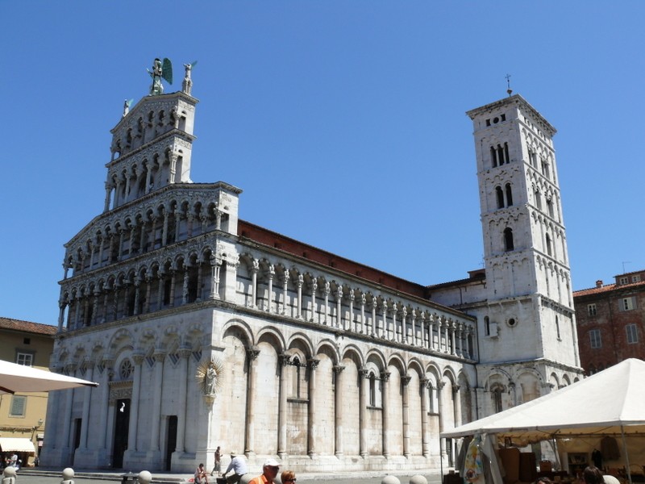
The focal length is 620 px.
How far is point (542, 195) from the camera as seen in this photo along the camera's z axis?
162ft

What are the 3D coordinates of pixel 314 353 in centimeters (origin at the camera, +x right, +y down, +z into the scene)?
(-44, 584, 3238)

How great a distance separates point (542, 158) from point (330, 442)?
103 feet

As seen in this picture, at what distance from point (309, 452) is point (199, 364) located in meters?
7.74

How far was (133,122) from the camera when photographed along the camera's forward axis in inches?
1479

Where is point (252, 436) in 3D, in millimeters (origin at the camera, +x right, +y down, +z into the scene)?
(-3159, 8782, 28016)

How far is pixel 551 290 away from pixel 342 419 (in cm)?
2202

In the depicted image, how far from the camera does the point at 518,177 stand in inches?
1868

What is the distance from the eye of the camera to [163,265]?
3105 cm

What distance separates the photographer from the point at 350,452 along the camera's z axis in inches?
1313

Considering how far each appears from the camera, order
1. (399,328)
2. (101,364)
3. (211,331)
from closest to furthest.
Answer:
(211,331) → (101,364) → (399,328)

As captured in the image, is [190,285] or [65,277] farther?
[65,277]

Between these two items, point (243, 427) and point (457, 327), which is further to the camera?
point (457, 327)

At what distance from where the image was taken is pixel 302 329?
3219 cm

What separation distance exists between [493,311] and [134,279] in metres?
26.9

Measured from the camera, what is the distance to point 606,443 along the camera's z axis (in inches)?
621

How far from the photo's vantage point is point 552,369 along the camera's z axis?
143ft

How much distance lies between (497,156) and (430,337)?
16.4 metres

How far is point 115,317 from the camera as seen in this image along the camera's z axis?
3303cm

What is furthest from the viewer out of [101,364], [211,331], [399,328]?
[399,328]

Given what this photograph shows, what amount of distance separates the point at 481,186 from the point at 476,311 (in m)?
10.0

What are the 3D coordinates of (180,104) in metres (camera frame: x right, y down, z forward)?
(-7.95, -7.68, 34.56)

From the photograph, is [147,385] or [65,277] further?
[65,277]
